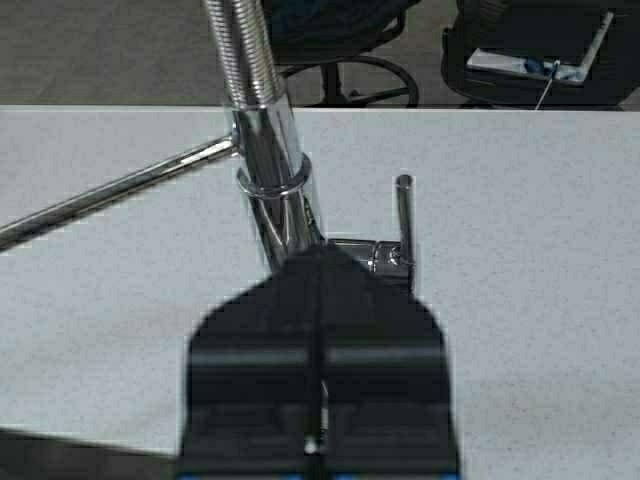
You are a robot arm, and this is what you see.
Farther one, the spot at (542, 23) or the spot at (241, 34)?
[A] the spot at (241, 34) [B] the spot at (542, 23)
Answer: [B]
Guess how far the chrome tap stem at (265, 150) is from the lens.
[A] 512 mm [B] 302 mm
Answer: [B]
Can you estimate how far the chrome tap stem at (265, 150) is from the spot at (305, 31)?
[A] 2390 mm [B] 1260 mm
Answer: [B]
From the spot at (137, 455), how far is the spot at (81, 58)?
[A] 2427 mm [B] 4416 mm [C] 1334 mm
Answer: [A]
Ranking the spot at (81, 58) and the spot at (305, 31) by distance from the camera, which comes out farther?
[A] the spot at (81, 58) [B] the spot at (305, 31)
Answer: [A]
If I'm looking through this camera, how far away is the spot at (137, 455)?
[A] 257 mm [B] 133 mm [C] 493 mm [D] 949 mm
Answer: [C]
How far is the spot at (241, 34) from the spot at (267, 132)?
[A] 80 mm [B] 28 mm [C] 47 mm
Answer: [C]
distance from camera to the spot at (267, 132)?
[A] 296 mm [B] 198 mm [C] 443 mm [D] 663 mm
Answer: [A]
